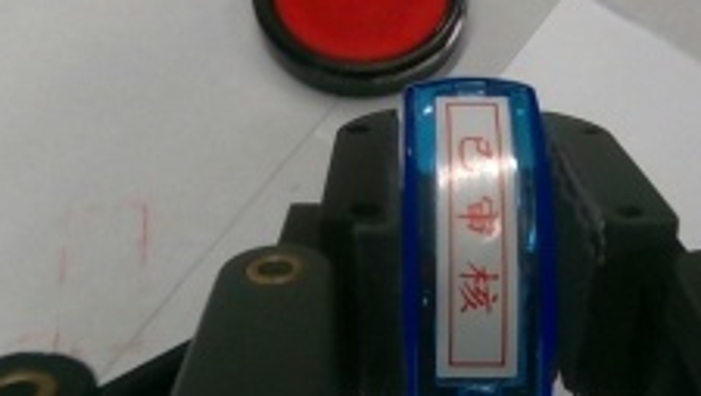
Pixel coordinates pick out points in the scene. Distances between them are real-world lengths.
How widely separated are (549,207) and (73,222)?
0.506 ft

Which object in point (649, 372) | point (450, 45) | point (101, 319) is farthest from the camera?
point (450, 45)

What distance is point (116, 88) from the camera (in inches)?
8.74

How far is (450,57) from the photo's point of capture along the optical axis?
223 mm

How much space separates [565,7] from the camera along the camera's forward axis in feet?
0.753

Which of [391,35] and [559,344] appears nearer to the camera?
[559,344]

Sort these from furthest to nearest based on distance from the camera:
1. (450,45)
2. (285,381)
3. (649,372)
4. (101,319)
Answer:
(450,45), (101,319), (649,372), (285,381)

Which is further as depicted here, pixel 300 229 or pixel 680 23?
pixel 680 23

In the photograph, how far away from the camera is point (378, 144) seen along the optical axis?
10.5 cm

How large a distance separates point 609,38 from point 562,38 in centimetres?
1.6

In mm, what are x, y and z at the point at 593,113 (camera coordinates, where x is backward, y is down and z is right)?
(-213, -27, 79)

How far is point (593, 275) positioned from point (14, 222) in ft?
0.579

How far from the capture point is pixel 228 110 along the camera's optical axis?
0.715 feet

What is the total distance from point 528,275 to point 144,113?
0.157 metres

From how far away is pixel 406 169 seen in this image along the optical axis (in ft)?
0.319

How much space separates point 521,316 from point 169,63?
166mm

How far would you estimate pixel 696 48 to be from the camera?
0.222m

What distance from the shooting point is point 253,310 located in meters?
0.074

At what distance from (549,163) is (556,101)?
0.406ft

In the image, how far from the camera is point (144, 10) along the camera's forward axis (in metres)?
0.233

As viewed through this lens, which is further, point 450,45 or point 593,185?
point 450,45

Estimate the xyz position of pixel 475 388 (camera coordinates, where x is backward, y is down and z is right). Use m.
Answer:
(-0.094, 0.027, 0.018)

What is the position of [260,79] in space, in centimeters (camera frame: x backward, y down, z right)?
(-22.2, -3.7, -2.8)
